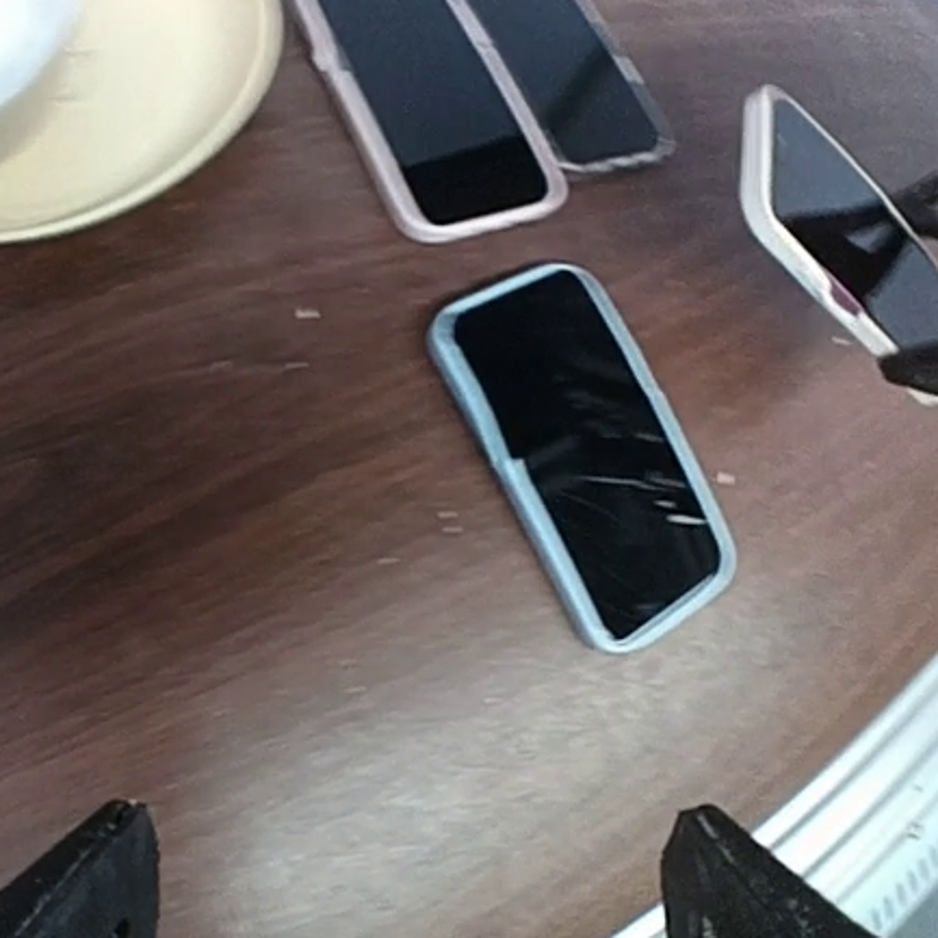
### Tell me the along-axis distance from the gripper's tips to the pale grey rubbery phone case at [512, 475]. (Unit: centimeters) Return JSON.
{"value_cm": 18.4}

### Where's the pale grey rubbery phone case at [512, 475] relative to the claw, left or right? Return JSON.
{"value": "right"}

